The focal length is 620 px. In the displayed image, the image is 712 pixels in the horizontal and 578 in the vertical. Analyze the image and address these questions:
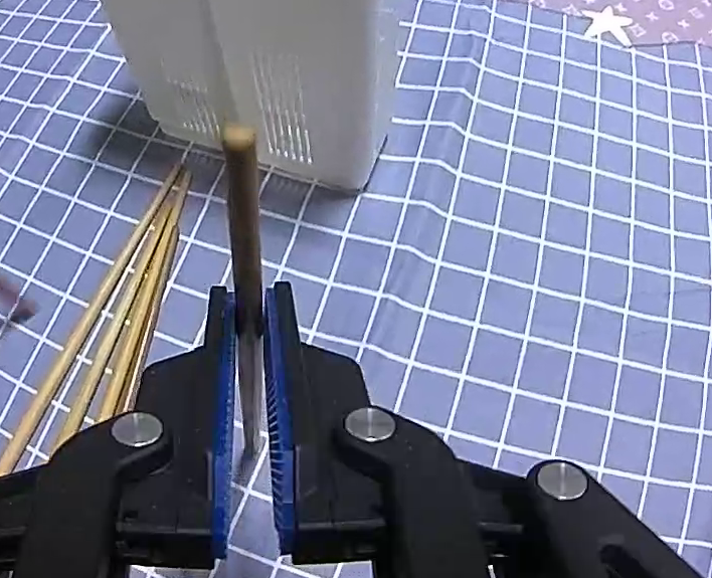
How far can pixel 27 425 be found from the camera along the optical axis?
0.916 feet

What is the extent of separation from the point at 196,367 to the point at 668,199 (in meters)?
0.323

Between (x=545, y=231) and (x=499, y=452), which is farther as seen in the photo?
(x=545, y=231)

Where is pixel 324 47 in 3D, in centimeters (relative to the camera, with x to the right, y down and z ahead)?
(-1.1, -9.6, 23.5)

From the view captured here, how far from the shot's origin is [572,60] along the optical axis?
1.236 ft

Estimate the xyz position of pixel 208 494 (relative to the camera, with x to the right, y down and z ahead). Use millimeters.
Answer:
(-18, 28, 77)

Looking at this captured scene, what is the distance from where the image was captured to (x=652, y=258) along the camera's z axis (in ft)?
1.047

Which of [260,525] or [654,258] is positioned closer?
[260,525]

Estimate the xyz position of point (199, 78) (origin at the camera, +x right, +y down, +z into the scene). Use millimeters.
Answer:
(-76, -102, 283)

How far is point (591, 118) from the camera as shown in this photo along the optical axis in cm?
35.8

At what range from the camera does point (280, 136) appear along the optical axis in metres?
0.307

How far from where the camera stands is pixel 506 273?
1.041 feet

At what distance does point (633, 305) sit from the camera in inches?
12.16

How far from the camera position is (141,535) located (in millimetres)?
71

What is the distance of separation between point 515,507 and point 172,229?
0.910 feet

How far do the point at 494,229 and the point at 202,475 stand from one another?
0.891 feet

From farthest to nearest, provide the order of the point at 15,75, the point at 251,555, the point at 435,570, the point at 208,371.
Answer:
the point at 15,75 → the point at 251,555 → the point at 208,371 → the point at 435,570

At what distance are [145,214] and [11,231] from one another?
0.284ft

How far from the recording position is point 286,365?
0.100 m

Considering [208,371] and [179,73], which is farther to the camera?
[179,73]

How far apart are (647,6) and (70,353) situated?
0.457m

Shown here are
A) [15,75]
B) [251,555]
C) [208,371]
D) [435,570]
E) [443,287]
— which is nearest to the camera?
[435,570]

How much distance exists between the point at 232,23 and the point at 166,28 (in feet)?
0.127
